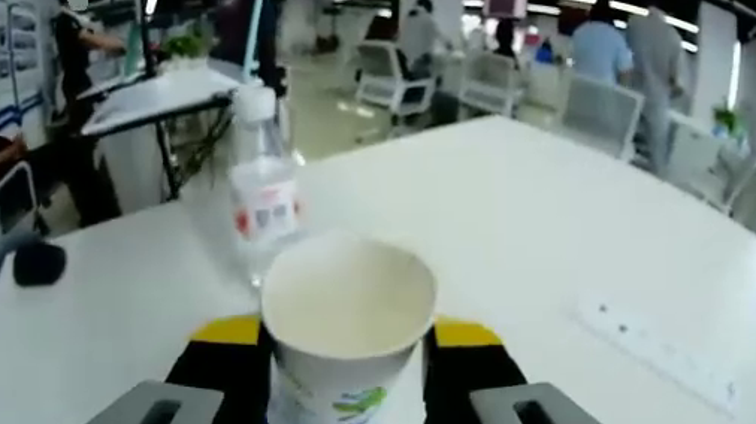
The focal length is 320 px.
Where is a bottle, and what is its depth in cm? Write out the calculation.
Location: (262, 175)
Edge pixels: (231, 186), (295, 180)
Apparent size = sqrt((295 - 231)**2 + (186 - 180)**2) = 64 px
Real size ~ 5.0 cm
Depth = focal length * real size / apparent size = 320 * 5.0 / 64 = 25.0 cm
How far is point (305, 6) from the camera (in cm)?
469.8
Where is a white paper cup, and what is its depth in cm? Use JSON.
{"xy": [348, 302], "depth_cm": 9.8}
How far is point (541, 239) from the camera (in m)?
0.336
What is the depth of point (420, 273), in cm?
10.6
